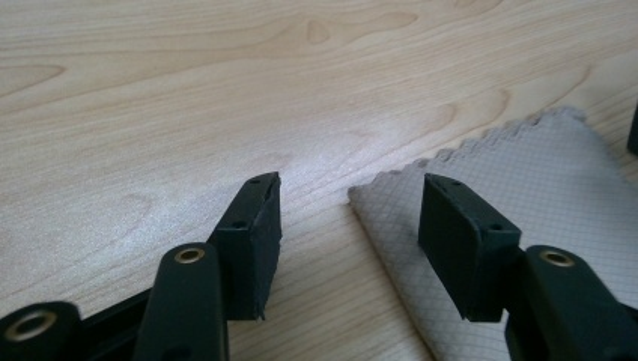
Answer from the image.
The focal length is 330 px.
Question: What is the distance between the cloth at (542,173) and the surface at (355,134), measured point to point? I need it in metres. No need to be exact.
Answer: Around 0.09 meters

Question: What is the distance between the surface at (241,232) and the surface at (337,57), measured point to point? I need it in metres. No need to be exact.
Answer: Around 0.11 meters

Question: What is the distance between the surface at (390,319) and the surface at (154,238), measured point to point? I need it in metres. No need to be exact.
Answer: Around 0.08 meters

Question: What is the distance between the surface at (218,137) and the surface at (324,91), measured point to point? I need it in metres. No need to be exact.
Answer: Around 0.05 meters

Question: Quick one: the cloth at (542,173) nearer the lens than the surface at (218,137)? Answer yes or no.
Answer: No

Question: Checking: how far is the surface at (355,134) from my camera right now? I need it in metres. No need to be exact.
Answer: Around 0.14 meters

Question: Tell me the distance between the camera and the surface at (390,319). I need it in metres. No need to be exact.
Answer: Around 0.11 meters

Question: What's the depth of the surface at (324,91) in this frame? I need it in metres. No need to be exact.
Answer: Around 0.14 meters

